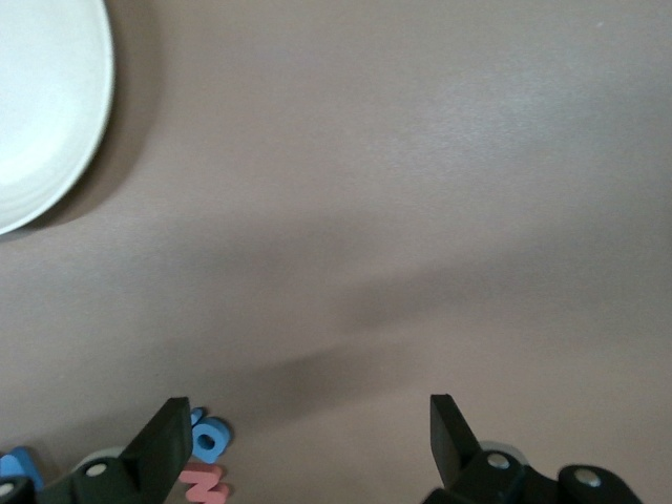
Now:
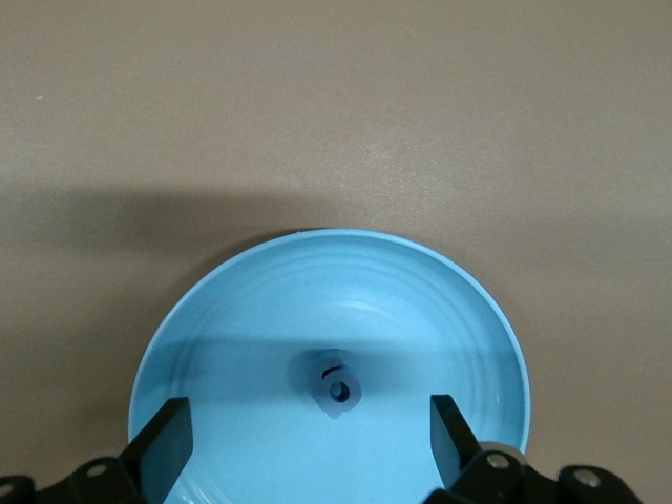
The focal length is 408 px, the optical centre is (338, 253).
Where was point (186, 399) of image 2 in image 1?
on the gripper
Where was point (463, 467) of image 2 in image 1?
on the gripper
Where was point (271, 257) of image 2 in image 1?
out of view
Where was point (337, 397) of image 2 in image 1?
out of view
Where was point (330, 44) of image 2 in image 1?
out of view
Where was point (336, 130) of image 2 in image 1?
out of view
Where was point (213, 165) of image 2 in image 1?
out of view
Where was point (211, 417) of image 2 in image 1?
out of view
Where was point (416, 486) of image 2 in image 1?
out of view
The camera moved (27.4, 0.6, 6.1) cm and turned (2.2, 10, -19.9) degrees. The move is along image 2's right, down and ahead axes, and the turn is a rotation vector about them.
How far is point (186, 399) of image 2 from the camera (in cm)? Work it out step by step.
Match in image 1: it moves with the camera, so can't triangulate
Depth by eye ≈ 14.6 cm
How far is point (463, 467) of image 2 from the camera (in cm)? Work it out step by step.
Match in image 1: it moves with the camera, so can't triangulate
Depth by eye ≈ 11.1 cm
